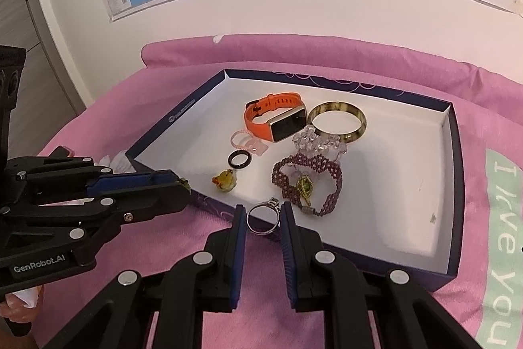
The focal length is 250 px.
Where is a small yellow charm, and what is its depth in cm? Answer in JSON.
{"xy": [225, 180], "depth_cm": 20.5}
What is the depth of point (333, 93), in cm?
26.4
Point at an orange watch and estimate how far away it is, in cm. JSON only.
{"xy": [285, 124], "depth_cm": 23.4}
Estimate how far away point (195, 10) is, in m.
0.42
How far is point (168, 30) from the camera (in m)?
0.50
